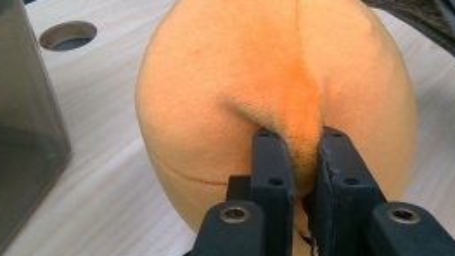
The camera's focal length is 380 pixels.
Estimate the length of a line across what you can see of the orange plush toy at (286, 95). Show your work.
Real size ≈ 9.4 cm
Edges: (165, 190), (381, 22)
Size in the image = √((381 − 165)² + (190 − 22)²) = 274 px
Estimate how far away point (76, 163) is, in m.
0.237
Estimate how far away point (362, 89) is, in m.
0.117
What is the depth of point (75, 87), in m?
0.289
